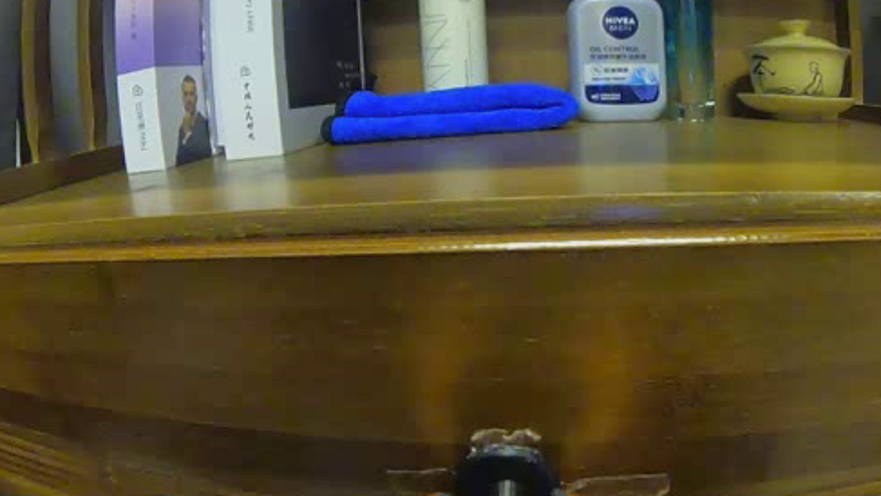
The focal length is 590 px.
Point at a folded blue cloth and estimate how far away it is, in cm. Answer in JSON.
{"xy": [453, 111], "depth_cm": 30.9}
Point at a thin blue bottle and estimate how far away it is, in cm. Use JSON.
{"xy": [686, 26], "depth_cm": 34.2}
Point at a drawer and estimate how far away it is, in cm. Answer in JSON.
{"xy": [793, 410], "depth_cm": 13.5}
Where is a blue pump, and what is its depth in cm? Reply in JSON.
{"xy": [614, 40], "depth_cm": 33.7}
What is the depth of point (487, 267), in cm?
13.0
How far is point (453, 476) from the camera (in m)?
0.15
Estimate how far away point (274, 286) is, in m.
0.14
